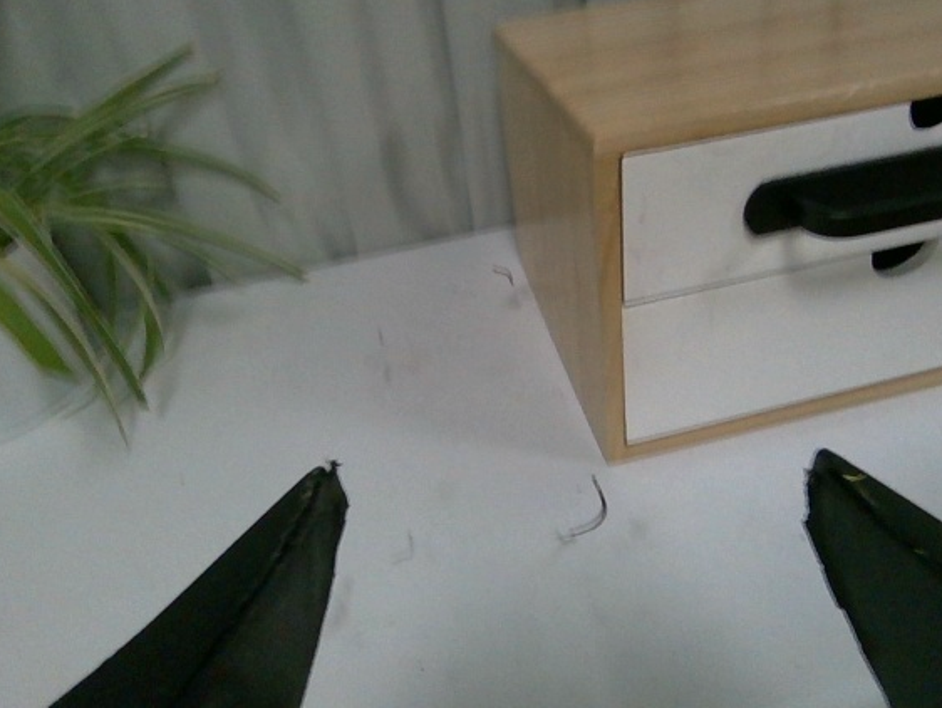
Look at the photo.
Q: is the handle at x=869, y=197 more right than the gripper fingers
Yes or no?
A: Yes.
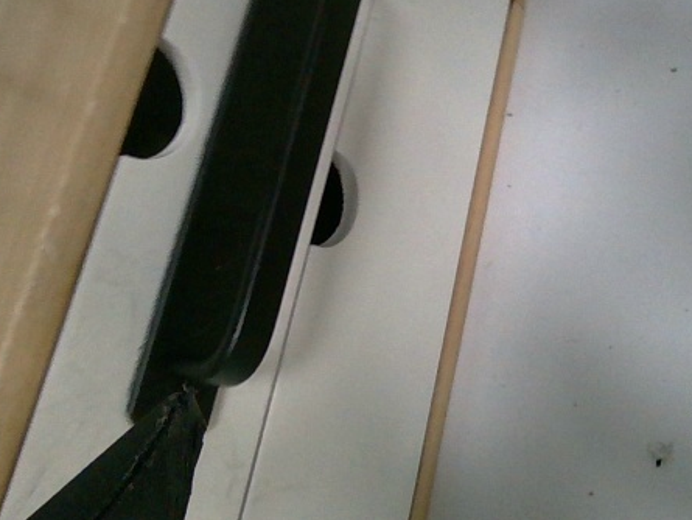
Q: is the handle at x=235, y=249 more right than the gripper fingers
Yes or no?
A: No.
